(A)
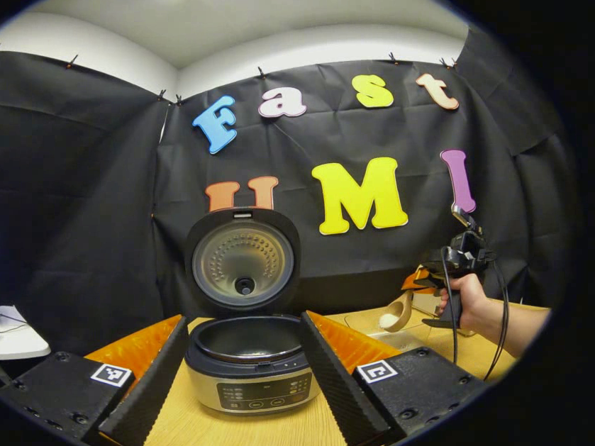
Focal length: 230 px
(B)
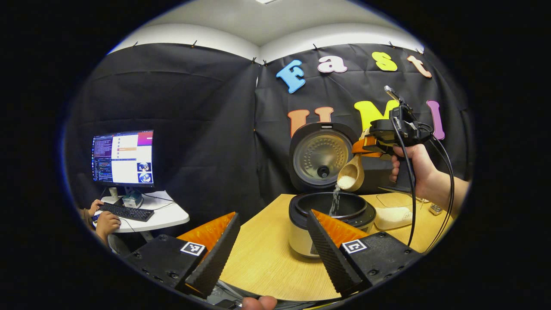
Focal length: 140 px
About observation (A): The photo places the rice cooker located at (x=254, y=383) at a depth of 19.5 centimeters.
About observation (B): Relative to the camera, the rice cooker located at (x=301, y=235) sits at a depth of 24.1 centimeters.
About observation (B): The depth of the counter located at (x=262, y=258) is 26.5 centimeters.
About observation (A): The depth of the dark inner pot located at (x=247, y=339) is 35.8 centimeters.
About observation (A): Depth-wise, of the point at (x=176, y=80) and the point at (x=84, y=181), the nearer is the point at (x=84, y=181).
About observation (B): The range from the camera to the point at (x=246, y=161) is 99.1 centimeters.
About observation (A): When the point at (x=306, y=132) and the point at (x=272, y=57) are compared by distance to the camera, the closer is the point at (x=306, y=132).
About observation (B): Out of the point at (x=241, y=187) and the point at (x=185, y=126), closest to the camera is the point at (x=185, y=126).
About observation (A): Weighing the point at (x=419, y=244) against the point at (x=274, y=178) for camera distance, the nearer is the point at (x=419, y=244).
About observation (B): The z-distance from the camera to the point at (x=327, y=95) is 77.3 centimeters.
